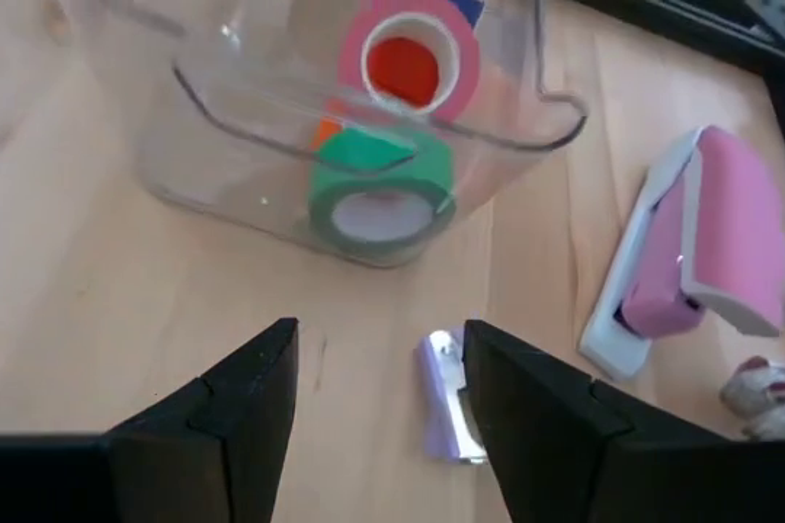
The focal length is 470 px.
<question>If the hand sits mid-frame, which side of it, left or right, has more room to spare because of the pink stapler?</question>
<answer>Left.</answer>
<question>If I crop the image to keep only what lies right of the gripper, will the pink stapler still be in the crop?</question>
<answer>Yes.</answer>
